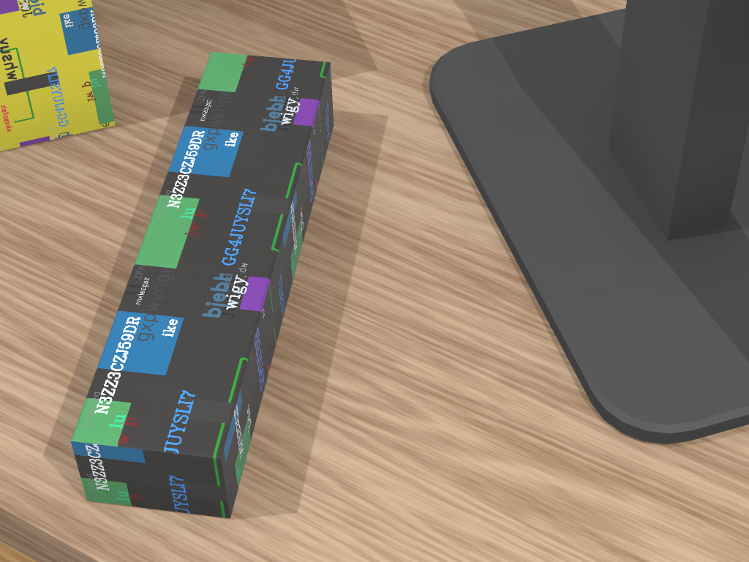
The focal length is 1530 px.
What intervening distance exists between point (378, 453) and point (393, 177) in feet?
0.450

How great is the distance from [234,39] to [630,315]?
0.233 meters

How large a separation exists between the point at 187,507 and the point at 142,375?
0.046 meters

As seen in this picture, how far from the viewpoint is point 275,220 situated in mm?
554

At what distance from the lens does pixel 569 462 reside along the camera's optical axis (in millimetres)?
523

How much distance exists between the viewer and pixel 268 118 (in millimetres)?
592

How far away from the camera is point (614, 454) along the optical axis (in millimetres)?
525

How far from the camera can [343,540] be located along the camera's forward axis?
0.503 meters

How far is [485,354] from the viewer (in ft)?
1.823

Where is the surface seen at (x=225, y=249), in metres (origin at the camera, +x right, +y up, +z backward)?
(-0.053, 0.011, -0.545)

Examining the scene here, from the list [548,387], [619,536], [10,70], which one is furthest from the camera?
[10,70]

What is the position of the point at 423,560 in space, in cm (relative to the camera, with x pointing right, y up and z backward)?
(1.6, -9.1, -49.8)

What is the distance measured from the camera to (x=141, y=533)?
50.7 cm

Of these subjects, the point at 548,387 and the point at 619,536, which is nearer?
the point at 619,536

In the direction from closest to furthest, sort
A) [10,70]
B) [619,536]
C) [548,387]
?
1. [619,536]
2. [548,387]
3. [10,70]

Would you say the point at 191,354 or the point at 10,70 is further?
the point at 10,70

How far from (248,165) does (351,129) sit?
7.7cm

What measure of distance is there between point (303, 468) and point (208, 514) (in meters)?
0.036

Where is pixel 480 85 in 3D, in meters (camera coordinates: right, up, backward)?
(0.044, 0.081, -0.641)

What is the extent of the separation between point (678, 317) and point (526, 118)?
0.118 meters

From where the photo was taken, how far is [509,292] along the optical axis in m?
0.576

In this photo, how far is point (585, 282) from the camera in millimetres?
565
